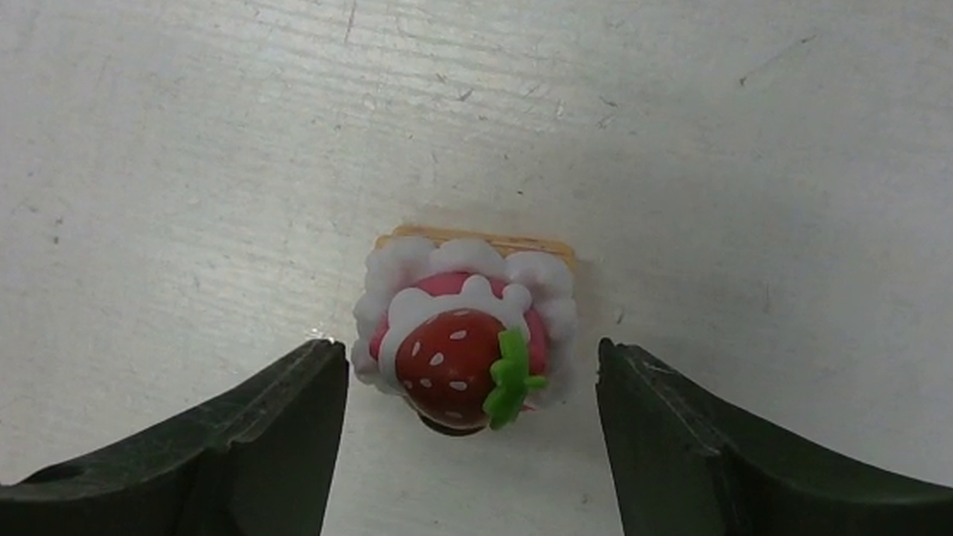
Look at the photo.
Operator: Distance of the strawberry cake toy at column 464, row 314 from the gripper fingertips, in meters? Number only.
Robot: 0.026
